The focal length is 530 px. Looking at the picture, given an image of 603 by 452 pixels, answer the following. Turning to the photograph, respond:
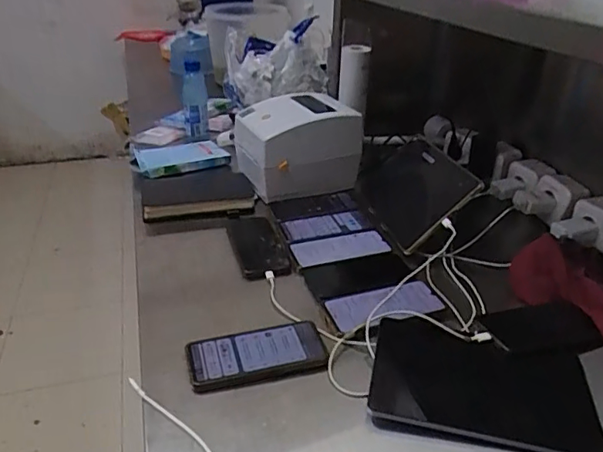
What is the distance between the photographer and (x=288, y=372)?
661 millimetres

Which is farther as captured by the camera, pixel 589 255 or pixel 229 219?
pixel 229 219

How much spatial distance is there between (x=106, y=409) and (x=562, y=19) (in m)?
1.616

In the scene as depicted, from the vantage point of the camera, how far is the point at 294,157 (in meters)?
1.005

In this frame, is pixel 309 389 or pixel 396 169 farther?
pixel 396 169

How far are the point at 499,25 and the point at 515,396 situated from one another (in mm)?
707

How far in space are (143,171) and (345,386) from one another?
2.313ft

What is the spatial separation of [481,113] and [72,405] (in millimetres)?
1487

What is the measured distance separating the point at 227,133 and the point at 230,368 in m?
0.861

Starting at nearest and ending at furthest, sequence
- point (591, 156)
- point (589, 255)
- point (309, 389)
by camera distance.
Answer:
point (309, 389)
point (589, 255)
point (591, 156)

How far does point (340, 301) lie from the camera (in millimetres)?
774

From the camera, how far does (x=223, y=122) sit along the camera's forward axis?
1.475m

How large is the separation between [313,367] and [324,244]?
0.970ft

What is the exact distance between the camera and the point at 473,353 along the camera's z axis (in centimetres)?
68.1

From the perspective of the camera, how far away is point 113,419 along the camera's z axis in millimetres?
1630

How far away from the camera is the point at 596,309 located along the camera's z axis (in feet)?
2.434

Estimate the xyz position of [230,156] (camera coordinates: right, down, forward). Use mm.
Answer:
(-166, -163, 1231)

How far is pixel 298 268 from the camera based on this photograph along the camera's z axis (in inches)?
34.11

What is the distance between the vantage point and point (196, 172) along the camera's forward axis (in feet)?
3.929

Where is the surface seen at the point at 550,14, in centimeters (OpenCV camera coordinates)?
(47.4, -40.2, 100.2)

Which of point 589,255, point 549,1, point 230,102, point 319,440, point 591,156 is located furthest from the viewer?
point 230,102

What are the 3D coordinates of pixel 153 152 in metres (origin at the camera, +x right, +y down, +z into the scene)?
(-0.361, -0.179, 1.283)
